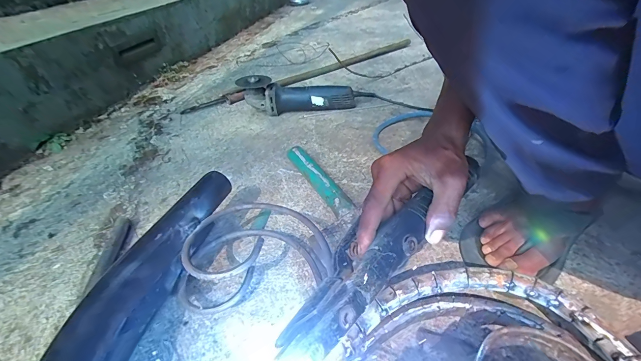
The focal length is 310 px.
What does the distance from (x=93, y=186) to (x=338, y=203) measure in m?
0.495

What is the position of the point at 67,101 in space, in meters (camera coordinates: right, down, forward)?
(-0.631, -0.197, 0.761)

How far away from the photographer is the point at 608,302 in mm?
340

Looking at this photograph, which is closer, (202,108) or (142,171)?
(142,171)

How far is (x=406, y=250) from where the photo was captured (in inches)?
10.37

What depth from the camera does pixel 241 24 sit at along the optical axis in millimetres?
1608

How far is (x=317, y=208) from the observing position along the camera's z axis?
0.497 metres

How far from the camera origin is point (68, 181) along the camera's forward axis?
61.7 cm

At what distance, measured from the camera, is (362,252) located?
0.856ft

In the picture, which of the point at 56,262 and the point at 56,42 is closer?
the point at 56,262

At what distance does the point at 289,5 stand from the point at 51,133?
1.979m

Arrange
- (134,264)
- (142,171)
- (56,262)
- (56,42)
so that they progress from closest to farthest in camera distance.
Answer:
(134,264) < (56,262) < (142,171) < (56,42)

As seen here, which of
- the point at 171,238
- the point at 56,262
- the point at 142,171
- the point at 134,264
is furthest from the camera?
the point at 142,171

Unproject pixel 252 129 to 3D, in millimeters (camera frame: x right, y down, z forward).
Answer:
(-163, -123, 736)

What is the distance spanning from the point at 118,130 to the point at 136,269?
0.613m

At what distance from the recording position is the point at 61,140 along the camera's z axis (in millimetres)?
730

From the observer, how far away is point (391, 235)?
10.49 inches

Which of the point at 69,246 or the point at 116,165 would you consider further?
the point at 116,165

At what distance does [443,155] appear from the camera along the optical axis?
27.8 centimetres

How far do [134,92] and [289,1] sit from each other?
1.728m

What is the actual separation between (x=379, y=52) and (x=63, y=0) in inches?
48.53

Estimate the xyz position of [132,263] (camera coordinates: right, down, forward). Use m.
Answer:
(-0.197, 0.087, 0.320)

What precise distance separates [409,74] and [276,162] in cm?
59.1
